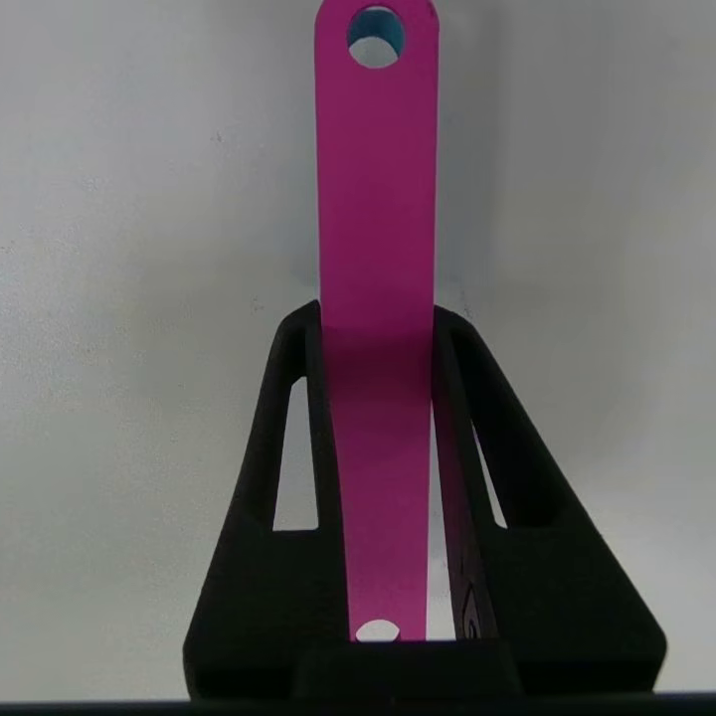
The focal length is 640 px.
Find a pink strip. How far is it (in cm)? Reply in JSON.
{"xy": [376, 199], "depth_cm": 10.6}
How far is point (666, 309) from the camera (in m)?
0.134
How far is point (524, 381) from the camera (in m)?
0.138
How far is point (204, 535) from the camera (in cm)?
14.7
